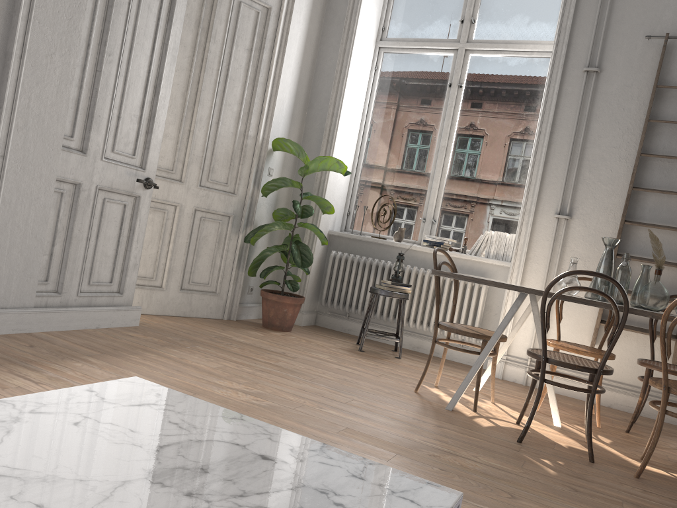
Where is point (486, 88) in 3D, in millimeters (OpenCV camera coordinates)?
(1375, -1575, 5431)

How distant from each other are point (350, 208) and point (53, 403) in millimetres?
4857

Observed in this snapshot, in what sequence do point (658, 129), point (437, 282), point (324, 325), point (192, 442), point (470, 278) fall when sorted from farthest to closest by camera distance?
1. point (324, 325)
2. point (658, 129)
3. point (437, 282)
4. point (470, 278)
5. point (192, 442)

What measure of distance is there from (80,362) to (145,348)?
1.84 ft

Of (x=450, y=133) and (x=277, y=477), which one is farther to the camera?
(x=450, y=133)

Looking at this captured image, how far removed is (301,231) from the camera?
5.59 metres

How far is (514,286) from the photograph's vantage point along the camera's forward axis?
3.10 m

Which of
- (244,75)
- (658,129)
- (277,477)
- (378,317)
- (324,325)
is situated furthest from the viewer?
(324,325)

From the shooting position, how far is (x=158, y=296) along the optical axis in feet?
15.2

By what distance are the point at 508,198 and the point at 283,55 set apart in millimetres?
2357

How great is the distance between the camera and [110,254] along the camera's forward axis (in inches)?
151

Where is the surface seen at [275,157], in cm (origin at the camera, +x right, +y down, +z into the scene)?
(-57, -92, 530)

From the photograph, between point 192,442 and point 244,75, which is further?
point 244,75

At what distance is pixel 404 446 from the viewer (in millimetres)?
2573

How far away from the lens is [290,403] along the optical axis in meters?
2.90

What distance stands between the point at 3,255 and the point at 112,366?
0.87m

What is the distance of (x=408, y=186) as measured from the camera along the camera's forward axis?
570cm

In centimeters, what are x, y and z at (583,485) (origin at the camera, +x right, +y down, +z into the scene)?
(105, 97, 250)

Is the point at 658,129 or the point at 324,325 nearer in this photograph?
the point at 658,129

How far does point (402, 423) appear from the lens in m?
2.92

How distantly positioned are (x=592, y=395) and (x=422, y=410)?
881mm

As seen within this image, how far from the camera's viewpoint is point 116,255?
389 cm

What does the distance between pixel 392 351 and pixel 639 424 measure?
194 centimetres
